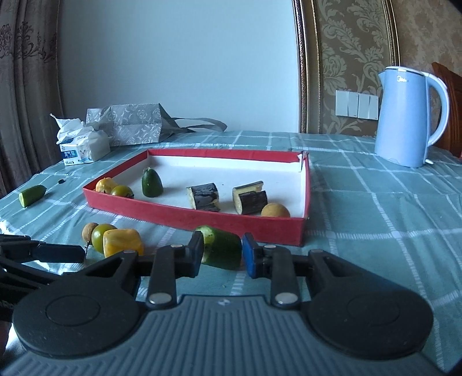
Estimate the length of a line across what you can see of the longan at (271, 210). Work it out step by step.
True size ≈ 2.8 cm
Endpoints: (262, 210), (288, 210)
Size in the image = 288 - 262 = 26 px
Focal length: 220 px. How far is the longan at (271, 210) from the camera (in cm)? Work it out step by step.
Depth = focal length * true size / size in the image = 220 * 2.8 / 26 = 23.7 cm
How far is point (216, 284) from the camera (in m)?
0.167
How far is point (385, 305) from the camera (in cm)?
4.3
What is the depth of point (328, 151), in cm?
45.8
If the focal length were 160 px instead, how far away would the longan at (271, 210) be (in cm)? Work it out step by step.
Depth = focal length * true size / size in the image = 160 * 2.8 / 26 = 17.2 cm
